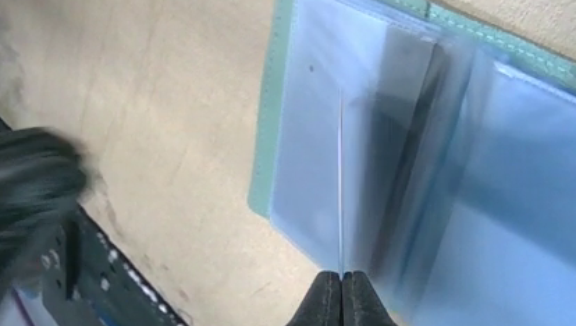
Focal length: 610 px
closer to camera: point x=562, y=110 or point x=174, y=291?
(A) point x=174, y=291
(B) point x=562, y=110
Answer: B
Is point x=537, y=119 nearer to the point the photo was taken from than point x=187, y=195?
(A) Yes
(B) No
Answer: A
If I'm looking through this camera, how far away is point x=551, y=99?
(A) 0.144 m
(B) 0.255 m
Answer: A
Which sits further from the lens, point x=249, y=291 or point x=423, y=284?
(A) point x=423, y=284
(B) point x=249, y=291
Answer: B
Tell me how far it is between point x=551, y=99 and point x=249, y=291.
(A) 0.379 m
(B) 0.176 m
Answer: B
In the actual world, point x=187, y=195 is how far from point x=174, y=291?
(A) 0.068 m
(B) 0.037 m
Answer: A
